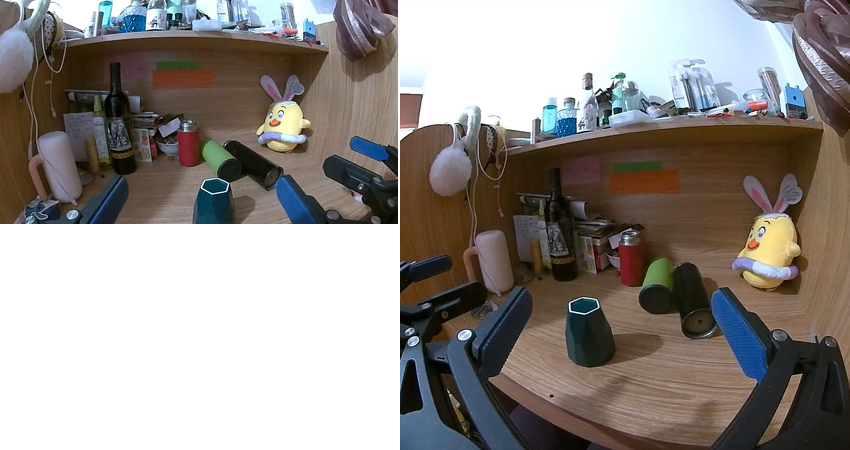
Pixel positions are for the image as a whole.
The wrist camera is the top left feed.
1. How far back from the lens is the wine bottle at x=120, y=130?
around 16.2 inches
2. Any idea how wide the red flask at x=188, y=146 is?
around 2.5 inches
3. Of the pink mug at x=58, y=168 and the red flask at x=188, y=146, which sits deeper in the scene?
the red flask
4. which one is more distant the yellow plush chick at x=283, y=128 or the green flask at x=221, y=160
the yellow plush chick
